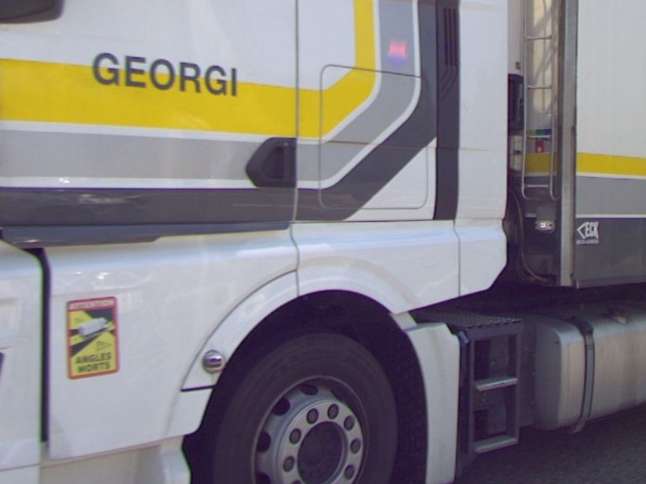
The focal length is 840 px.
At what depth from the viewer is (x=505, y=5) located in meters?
3.97

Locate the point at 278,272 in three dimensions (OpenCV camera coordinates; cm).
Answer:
(-17, 11, 328)

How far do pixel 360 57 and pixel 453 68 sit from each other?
0.53 metres

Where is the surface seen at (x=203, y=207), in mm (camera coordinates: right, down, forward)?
(-435, -123, 3081)

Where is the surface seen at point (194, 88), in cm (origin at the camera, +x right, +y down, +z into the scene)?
(-47, -54, 307)

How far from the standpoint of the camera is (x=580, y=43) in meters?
4.57

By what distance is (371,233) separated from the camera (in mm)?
3624

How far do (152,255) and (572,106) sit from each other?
263cm

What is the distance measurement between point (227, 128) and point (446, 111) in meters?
1.12

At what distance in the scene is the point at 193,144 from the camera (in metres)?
3.06

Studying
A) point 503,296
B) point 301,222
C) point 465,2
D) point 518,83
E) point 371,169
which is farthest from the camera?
point 503,296

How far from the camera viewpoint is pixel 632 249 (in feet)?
15.0

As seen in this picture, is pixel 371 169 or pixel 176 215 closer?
pixel 176 215

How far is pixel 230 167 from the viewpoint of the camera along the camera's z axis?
3.13m

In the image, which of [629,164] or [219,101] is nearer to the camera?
[219,101]

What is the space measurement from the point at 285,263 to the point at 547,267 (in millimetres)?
2010

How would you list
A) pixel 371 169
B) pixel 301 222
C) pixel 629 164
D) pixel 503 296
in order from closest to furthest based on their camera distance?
pixel 301 222, pixel 371 169, pixel 629 164, pixel 503 296

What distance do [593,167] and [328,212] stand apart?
5.94 ft

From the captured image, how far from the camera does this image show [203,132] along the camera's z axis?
309 cm

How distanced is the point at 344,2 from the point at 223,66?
64cm

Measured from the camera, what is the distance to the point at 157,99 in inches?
116

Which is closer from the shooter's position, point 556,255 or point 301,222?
point 301,222

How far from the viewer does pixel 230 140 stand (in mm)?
3115
